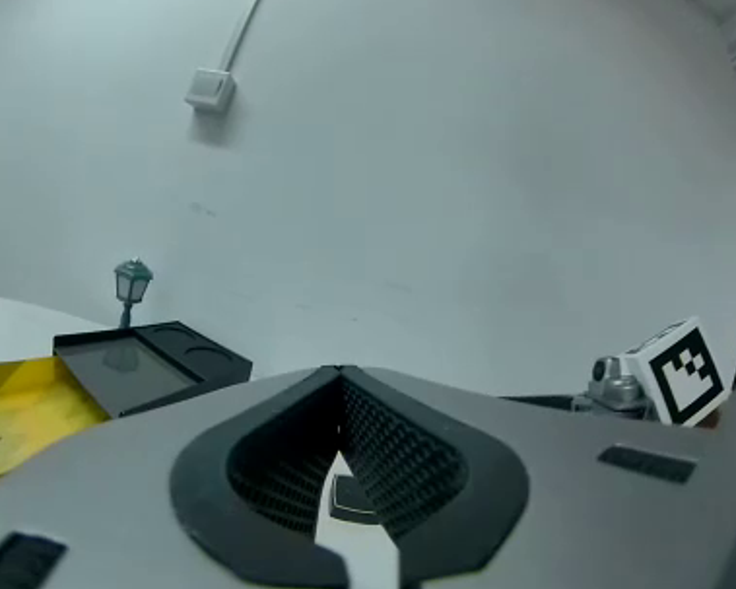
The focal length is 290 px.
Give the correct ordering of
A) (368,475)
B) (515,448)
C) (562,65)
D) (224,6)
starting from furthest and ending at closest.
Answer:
(562,65), (224,6), (368,475), (515,448)

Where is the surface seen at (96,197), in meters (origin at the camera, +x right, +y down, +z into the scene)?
(-0.672, -0.203, 0.518)

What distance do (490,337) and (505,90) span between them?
55.4 cm

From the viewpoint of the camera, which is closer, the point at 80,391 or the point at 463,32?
the point at 80,391

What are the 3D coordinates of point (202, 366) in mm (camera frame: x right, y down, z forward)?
(-254, 124, 428)

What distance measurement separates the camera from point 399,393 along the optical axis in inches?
3.90

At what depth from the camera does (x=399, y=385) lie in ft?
0.352

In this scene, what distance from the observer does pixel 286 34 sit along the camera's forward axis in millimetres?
485

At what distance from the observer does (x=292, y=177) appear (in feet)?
1.795

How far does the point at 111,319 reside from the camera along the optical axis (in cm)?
57.1

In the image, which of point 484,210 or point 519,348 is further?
point 519,348

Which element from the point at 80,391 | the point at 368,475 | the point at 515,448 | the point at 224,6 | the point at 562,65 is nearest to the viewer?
the point at 515,448

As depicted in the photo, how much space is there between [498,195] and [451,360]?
1.180 feet

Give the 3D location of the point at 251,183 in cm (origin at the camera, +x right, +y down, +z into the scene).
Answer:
(-24.2, -22.4, 54.3)

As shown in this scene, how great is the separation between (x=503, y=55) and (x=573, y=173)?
0.329 meters

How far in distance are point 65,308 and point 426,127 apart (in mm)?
1016

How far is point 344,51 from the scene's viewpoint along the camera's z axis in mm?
504

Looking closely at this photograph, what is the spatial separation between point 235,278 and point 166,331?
0.173 metres

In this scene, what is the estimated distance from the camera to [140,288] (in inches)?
18.58

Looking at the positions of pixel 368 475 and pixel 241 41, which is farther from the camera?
pixel 241 41

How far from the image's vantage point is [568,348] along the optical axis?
0.643m

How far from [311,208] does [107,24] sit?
0.899m

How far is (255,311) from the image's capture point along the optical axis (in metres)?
0.588
